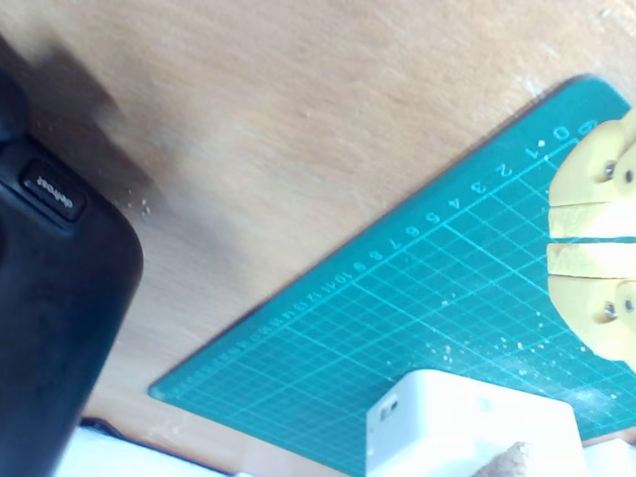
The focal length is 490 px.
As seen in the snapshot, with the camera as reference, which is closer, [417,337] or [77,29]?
[77,29]

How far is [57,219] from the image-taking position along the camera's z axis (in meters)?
0.200

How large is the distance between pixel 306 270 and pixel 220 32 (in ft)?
0.503

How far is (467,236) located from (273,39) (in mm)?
144

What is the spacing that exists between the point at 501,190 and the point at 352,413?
271 millimetres

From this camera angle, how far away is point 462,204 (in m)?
0.258

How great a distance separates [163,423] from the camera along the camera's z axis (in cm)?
51.2

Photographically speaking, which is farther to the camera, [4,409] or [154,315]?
[154,315]

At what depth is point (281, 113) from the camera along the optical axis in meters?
0.231

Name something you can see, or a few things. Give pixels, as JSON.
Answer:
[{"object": "bread", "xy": [509, 460]}]

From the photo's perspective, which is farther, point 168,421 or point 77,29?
point 168,421

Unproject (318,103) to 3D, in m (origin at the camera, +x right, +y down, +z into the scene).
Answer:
(0.000, -0.061, 0.226)

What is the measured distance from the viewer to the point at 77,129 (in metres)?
0.245

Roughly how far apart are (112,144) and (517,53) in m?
0.191

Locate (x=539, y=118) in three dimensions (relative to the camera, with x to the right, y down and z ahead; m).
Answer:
(0.093, -0.051, 0.222)

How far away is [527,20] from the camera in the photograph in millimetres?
196

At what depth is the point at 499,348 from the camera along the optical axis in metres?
0.350

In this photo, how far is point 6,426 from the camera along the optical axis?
0.163 meters
